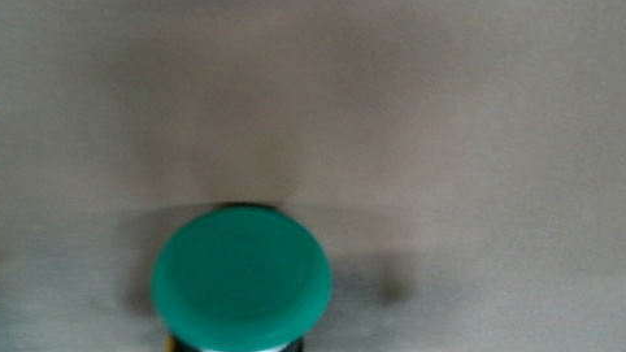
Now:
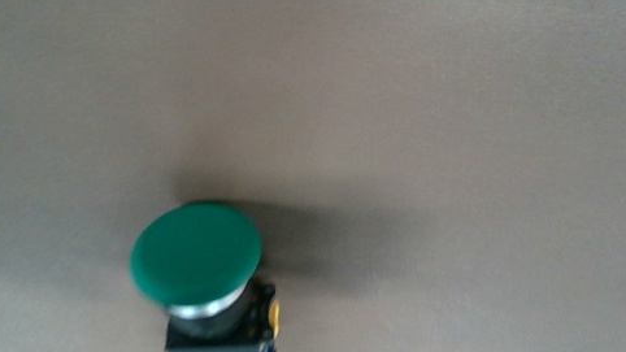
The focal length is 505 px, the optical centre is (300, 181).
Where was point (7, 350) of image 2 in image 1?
out of view
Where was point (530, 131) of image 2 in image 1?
out of view
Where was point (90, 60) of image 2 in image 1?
out of view
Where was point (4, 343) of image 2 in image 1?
out of view
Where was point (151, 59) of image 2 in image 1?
out of view
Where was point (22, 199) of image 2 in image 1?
out of view
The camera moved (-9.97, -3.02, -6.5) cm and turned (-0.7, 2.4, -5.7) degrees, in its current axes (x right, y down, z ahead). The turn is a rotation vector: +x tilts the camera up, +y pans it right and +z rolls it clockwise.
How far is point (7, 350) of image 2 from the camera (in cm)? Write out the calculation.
Same point in image 1: out of view, so can't triangulate
Estimated depth ≈ 21.4 cm
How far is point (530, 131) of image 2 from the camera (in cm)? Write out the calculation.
Same point in image 1: out of view, so can't triangulate
Estimated depth ≈ 15.0 cm
